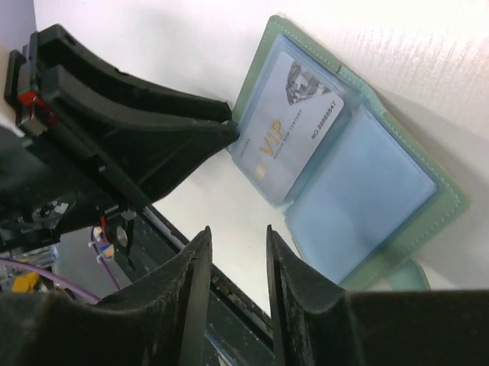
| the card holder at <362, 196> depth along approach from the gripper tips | 0.029 m |
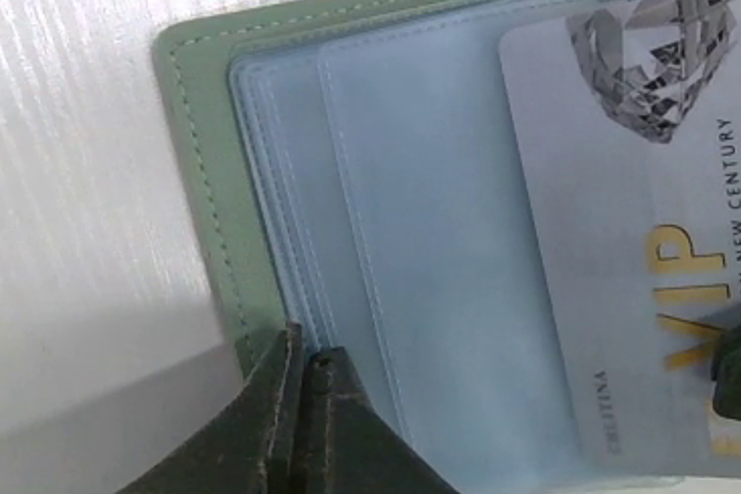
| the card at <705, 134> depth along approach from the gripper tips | 0.008 m |
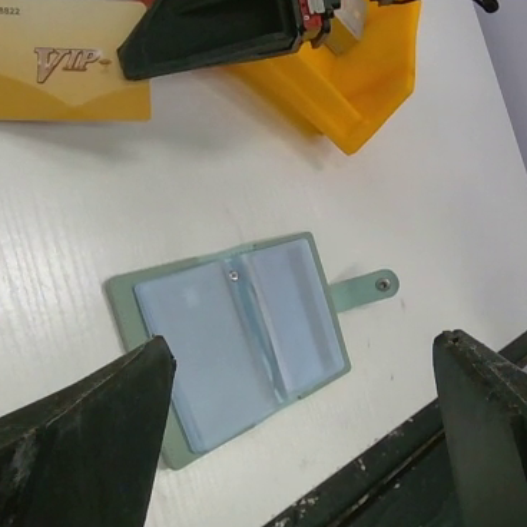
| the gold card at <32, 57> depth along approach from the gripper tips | 0.156 m |
